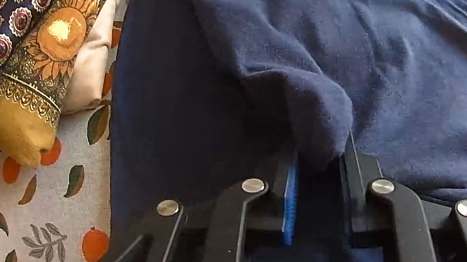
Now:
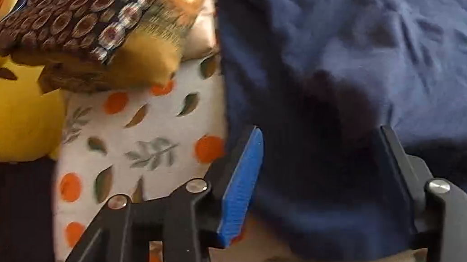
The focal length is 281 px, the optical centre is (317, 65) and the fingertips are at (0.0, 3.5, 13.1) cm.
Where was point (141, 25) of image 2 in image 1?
[2, 82]
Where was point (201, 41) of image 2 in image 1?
[85, 89]
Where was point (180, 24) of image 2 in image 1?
[47, 76]
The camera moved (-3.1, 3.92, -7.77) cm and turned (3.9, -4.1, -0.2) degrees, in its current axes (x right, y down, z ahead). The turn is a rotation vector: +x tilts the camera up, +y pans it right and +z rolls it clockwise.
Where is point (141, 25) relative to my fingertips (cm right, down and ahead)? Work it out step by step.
Match in image 1: (2, 82)
Lens distortion: too large to triangulate
Estimated depth ~ 15.1 cm
Right of the camera ~ -11.1 cm
Down from the camera ~ -2.5 cm
Offset = (right, down, depth) - fingertips = (-11.1, -2.5, 15.1) - (0.0, 3.5, 13.1) = (-11.1, -6.0, 2.0) cm
Between the fingers? no
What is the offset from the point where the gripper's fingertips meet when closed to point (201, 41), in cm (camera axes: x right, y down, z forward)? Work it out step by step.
Match in image 1: (85, 89)
Lens distortion: too large to triangulate
Estimated depth ~ 19.7 cm
Right of the camera ~ -8.7 cm
Down from the camera ~ -1.8 cm
Offset = (right, down, depth) - fingertips = (-8.7, -1.8, 19.7) - (0.0, 3.5, 13.1) = (-8.7, -5.3, 6.6) cm
Between the fingers? no
